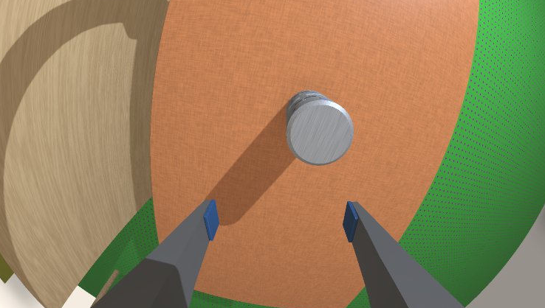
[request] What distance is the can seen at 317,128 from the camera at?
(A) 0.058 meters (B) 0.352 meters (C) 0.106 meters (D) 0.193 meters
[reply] D
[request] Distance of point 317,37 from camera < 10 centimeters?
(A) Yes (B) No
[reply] B
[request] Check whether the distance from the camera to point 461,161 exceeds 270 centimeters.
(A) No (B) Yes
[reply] A
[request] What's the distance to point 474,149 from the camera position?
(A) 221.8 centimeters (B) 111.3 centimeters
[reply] B
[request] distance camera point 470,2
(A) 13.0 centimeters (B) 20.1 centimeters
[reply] B
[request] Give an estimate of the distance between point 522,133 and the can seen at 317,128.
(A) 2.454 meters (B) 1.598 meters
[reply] A
